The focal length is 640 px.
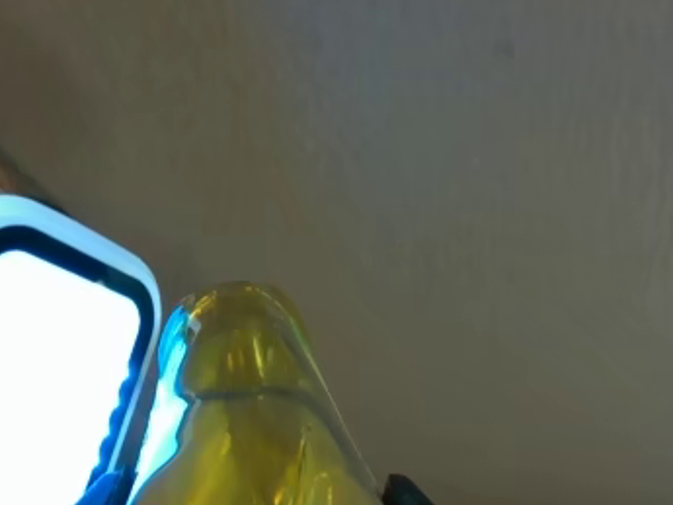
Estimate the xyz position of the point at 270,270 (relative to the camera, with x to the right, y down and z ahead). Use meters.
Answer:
(-0.032, 0.008, 0.296)

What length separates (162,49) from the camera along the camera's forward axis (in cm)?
21.5

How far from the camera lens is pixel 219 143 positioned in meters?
0.244

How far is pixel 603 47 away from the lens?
204mm

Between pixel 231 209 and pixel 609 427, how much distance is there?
0.797 ft

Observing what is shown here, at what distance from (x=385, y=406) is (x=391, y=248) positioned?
13.5 centimetres

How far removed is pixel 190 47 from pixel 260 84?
0.027m

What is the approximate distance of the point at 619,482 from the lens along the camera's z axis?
39.5cm

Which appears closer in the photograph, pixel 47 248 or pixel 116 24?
pixel 47 248

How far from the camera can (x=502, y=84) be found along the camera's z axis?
0.216 meters

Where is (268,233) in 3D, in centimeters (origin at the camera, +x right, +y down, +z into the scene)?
(-3.1, -0.8, 27.8)

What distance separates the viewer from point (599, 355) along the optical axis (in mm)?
317

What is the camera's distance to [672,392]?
0.329 meters

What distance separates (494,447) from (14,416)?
307 mm

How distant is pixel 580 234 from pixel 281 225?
0.119 m

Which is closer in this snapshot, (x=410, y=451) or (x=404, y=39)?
(x=404, y=39)

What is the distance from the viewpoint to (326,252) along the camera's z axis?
28.3 cm

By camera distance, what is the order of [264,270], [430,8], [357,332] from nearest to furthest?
[430,8], [264,270], [357,332]

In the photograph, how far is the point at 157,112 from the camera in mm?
235

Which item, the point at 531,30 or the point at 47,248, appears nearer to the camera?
the point at 47,248

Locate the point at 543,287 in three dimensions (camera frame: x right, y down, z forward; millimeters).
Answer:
(89, 16, 288)

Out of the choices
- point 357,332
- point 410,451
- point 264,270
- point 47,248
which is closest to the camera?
point 47,248
